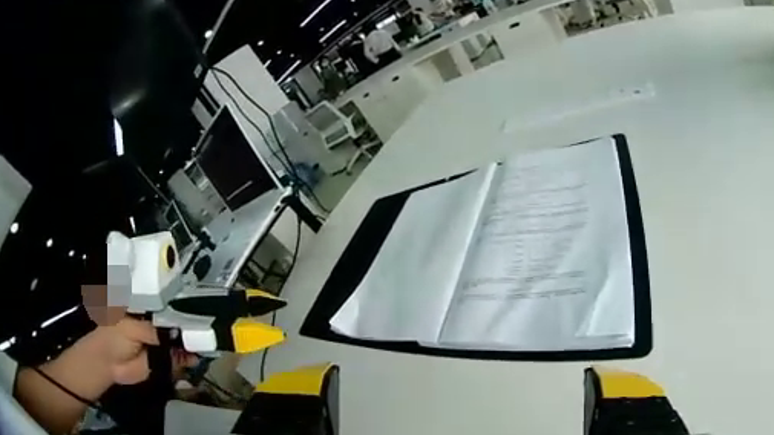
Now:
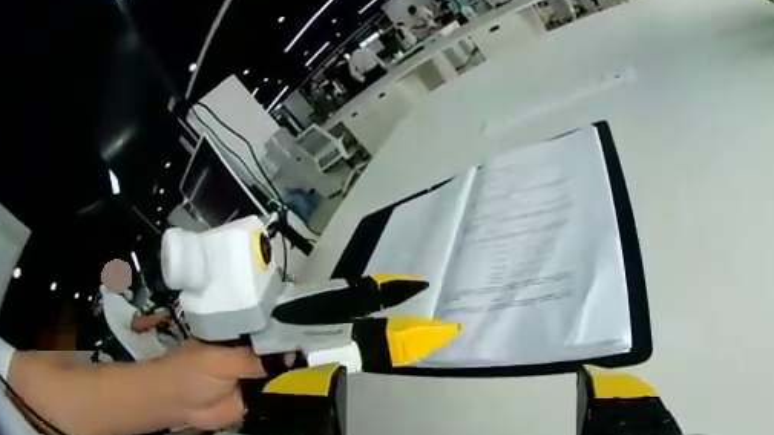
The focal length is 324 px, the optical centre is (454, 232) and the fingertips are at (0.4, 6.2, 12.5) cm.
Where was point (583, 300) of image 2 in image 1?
[595, 298]
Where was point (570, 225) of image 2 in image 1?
[587, 228]
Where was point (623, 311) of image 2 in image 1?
[628, 310]
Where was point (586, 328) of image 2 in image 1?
[596, 322]
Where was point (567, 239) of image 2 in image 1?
[583, 241]
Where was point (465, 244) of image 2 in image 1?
[484, 236]
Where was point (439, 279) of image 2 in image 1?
[457, 266]
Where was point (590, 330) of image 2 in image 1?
[600, 324]
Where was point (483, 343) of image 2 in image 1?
[499, 329]
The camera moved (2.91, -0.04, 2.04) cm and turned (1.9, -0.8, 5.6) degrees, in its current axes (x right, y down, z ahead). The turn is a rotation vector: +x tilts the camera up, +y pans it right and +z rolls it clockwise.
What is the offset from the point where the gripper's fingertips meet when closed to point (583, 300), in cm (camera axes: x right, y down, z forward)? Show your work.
Match in image 1: (595, 298)
Lens distortion: too large to triangulate
Depth ≈ 22.6 cm
Right of the camera ≈ 9.6 cm
Down from the camera ≈ 5.2 cm
From the fingertips = (right, down, depth) - fingertips = (9.6, 5.2, 22.6) - (0.4, 6.2, 12.5) = (9.2, -1.0, 10.1) cm
Is that point where the fingertips would close? no
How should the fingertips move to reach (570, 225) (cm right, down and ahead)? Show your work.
Match in image 1: (587, 228)
Lens distortion: too large to triangulate
Depth ≈ 28.8 cm
Right of the camera ≈ 10.8 cm
Down from the camera ≈ -0.6 cm
From the fingertips = (right, down, depth) - fingertips = (10.8, -0.6, 28.8) - (0.4, 6.2, 12.5) = (10.4, -6.8, 16.3) cm
Is that point where the fingertips would close? no
